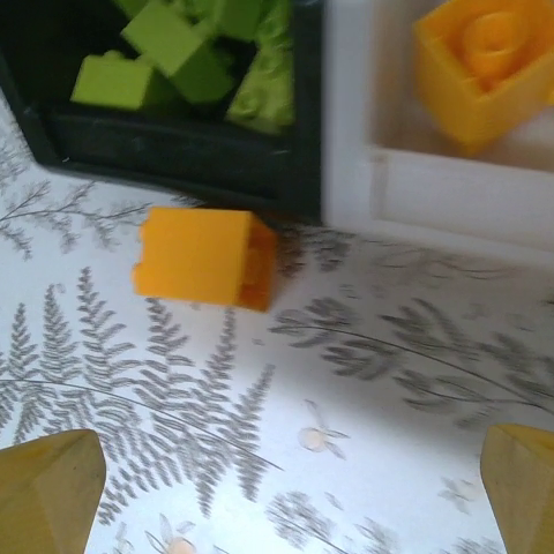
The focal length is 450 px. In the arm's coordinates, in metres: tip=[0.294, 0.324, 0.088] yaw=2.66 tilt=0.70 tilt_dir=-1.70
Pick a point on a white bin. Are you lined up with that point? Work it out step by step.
White bin: pixel (469, 191)
Spot straight below the gripper: (348, 416)
Gap right in the image ≈ 0.042 m
Gap up in the image ≈ 0.062 m
Image right, in the arm's axes = (cos(yaw), sin(yaw)) = (cos(2.66), sin(2.66)) = (-0.886, 0.463)
Image up, in the arm's axes = (-sin(yaw), cos(yaw)) = (-0.463, -0.886)
Move = gap right * image right + gap up * image up = 0.042 * (-0.886, 0.463) + 0.062 * (-0.463, -0.886) = (-0.066, -0.035) m
Goal = tip + move = (0.294, 0.324) + (-0.066, -0.035) = (0.228, 0.289) m
Distance to move = sqrt((-0.066)^2 + (-0.035)^2) = 0.075 m
Lined up (within 0.02 m)? 0.075 >= 0.02, so no
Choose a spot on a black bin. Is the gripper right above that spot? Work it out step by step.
Black bin: pixel (181, 162)
Spot straight below the gripper: (348, 416)
Gap right in the image ≈ -0.046 m
Gap up in the image ≈ 0.086 m
Image right, in the arm's axes = (cos(yaw), sin(yaw)) = (cos(2.66), sin(2.66)) = (-0.886, 0.463)
Image up, in the arm's axes = (-sin(yaw), cos(yaw)) = (-0.463, -0.886)
Move = gap right * image right + gap up * image up = -0.046 * (-0.886, 0.463) + 0.086 * (-0.463, -0.886) = (0.001, -0.097) m
Goal = tip + move = (0.294, 0.324) + (0.001, -0.097) = (0.295, 0.227) m
Distance to move = sqrt(0.001^2 + (-0.097)^2) = 0.097 m
Lined up (within 0.02 m)? 0.097 >= 0.02, so no
